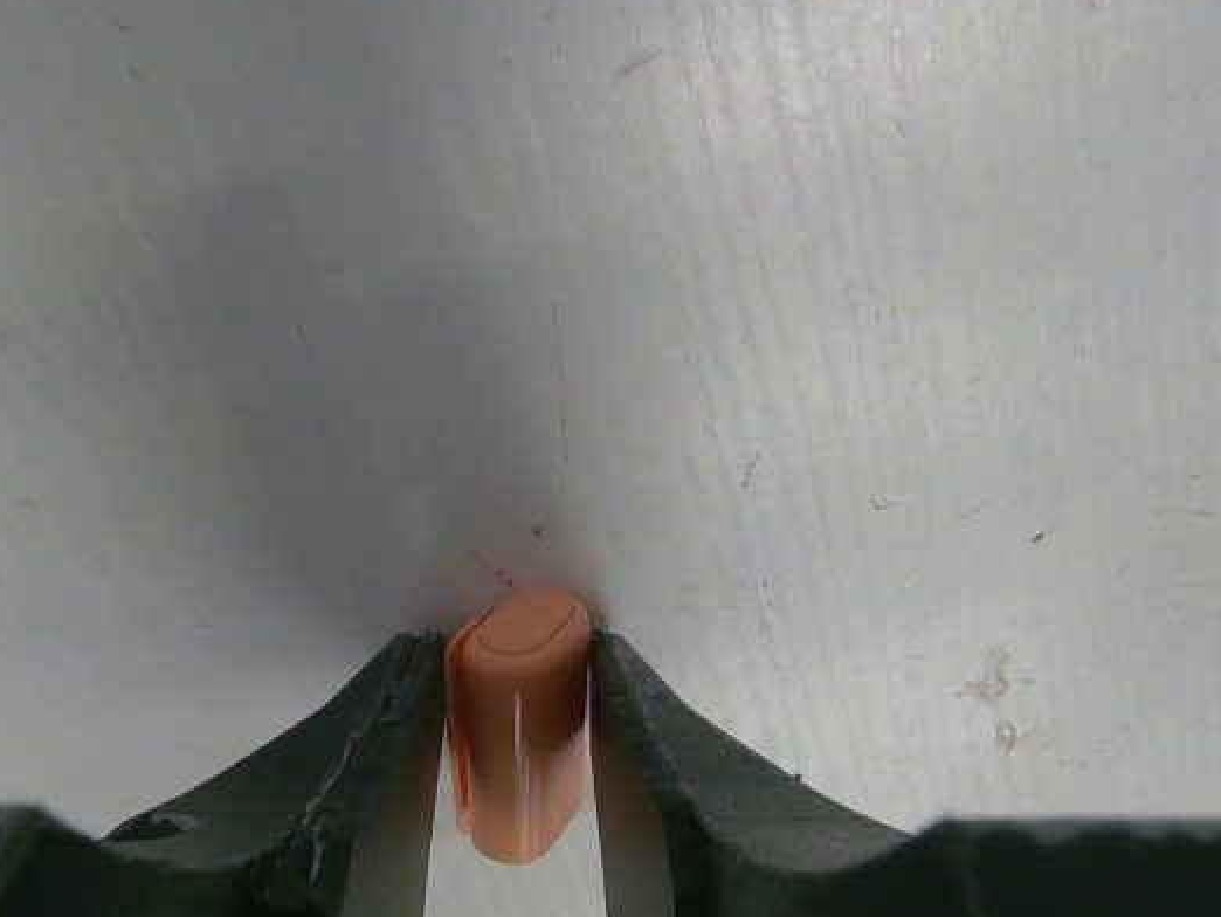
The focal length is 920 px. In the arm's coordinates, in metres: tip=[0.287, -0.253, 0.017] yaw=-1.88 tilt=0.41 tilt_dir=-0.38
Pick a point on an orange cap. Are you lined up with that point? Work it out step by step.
Orange cap: pixel (515, 665)
Going straight down, the gripper lands at: (513, 651)
Error right in the picture ~ -0.001 m
Error up in the picture ~ 0.008 m
Picture right, in the arm's axes = (cos(yaw), sin(yaw)) = (cos(-1.88), sin(-1.88)) = (-0.304, -0.953)
Picture up, in the arm's axes = (-sin(yaw), cos(yaw)) = (0.953, -0.304)
Move = error right * picture right + error up * picture up = -0.001 * (-0.304, -0.953) + 0.008 * (0.953, -0.304) = (0.008, -0.001) m
New position = tip + move = (0.287, -0.253) + (0.008, -0.001) = (0.295, -0.254) m
Length of the move = sqrt(0.008**2 + (-0.001)**2) = 0.008 m
Lined up (within 0.02 m)? 0.008 < 0.02, so yes
